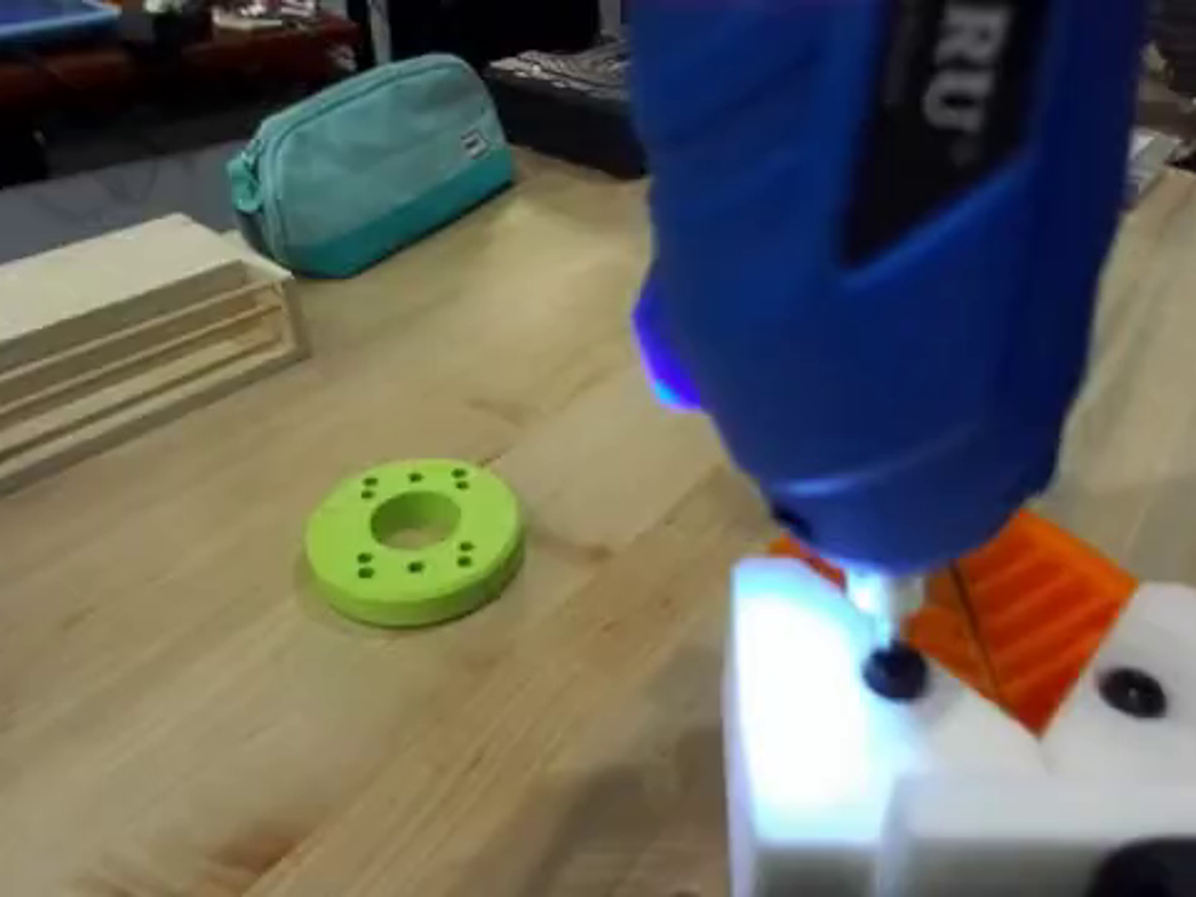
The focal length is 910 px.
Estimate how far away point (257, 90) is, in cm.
147.0
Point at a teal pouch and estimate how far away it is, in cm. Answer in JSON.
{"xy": [382, 158], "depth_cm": 60.2}
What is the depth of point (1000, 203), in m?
0.092
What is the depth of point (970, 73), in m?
0.088
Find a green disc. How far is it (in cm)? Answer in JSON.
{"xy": [414, 526], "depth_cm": 40.4}
